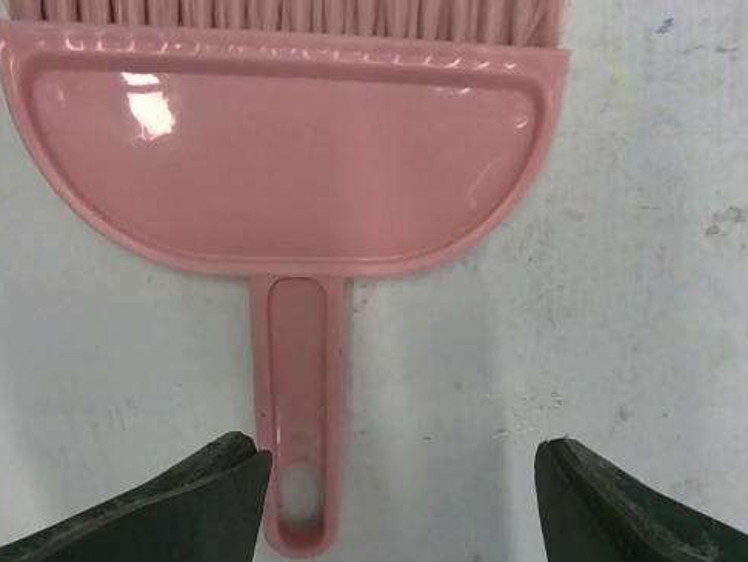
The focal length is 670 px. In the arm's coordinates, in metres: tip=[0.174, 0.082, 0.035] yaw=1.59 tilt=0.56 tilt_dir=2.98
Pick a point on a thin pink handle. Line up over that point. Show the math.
Thin pink handle: pixel (294, 301)
Where the gripper would land: (385, 398)
Offset right in the picture ≈ -0.023 m
Offset up in the picture ≈ 0.027 m
Picture right, in the arm's axes = (cos(yaw), sin(yaw)) = (cos(1.59), sin(1.59)) = (-0.019, 1.000)
Picture up, in the arm's axes = (-sin(yaw), cos(yaw)) = (-1.000, -0.019)
Move = offset right * picture right + offset up * picture up = -0.023 * (-0.019, 1.000) + 0.027 * (-1.000, -0.019) = (-0.027, -0.024) m
Goal = tip + move = (0.174, 0.082) + (-0.027, -0.024) = (0.147, 0.058) m
Distance to move = sqrt((-0.027)^2 + (-0.024)^2) = 0.036 m
Lined up before moving (within 0.02 m)? 0.036 >= 0.02, so no
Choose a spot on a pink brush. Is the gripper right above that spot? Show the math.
Pink brush: pixel (294, 153)
Where the gripper would land: (385, 398)
Offset right in the picture ≈ -0.021 m
Offset up in the picture ≈ 0.062 m
Picture right, in the arm's axes = (cos(yaw), sin(yaw)) = (cos(1.59), sin(1.59)) = (-0.019, 1.000)
Picture up, in the arm's axes = (-sin(yaw), cos(yaw)) = (-1.000, -0.019)
Move = offset right * picture right + offset up * picture up = -0.021 * (-0.019, 1.000) + 0.062 * (-1.000, -0.019) = (-0.062, -0.022) m
Goal = tip + move = (0.174, 0.082) + (-0.062, -0.022) = (0.112, 0.060) m
Distance to move = sqrt((-0.062)^2 + (-0.022)^2) = 0.066 m
Lined up (within 0.02 m)? 0.066 >= 0.02, so no
